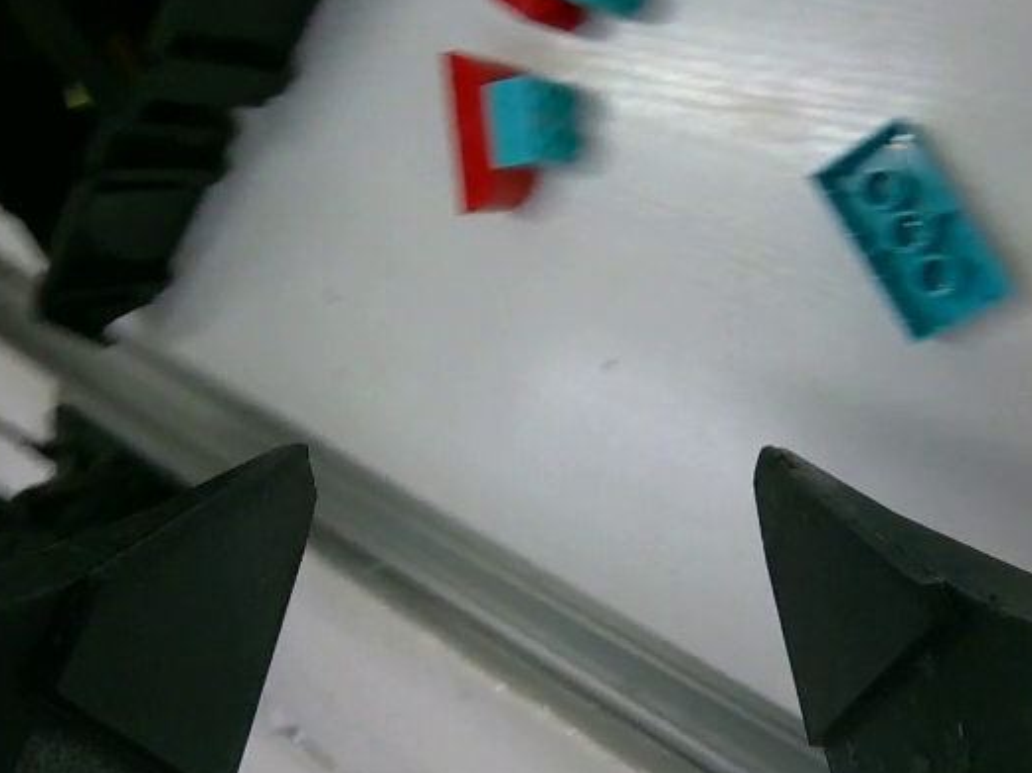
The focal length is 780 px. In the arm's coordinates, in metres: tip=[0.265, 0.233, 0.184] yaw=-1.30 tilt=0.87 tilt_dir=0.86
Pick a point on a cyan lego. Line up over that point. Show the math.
Cyan lego: pixel (936, 267)
Going straight down, the gripper lands at: (793, 350)
Gap right in the image ≈ 0.047 m
Gap up in the image ≈ 0.032 m
Image right, in the arm's axes = (cos(yaw), sin(yaw)) = (cos(-1.30), sin(-1.30)) = (0.267, -0.964)
Image up, in the arm's axes = (-sin(yaw), cos(yaw)) = (0.964, 0.267)
Move = gap right × image right + gap up × image up = 0.047 × (0.267, -0.964) + 0.032 × (0.964, 0.267) = (0.043, -0.037) m
Target = tip + move = (0.265, 0.233) + (0.043, -0.037) = (0.308, 0.196) m
Length of the move = √(0.043² + (-0.037)²) = 0.057 m
Lined up already (within 0.02 m)? 0.057 ≥ 0.02, so no
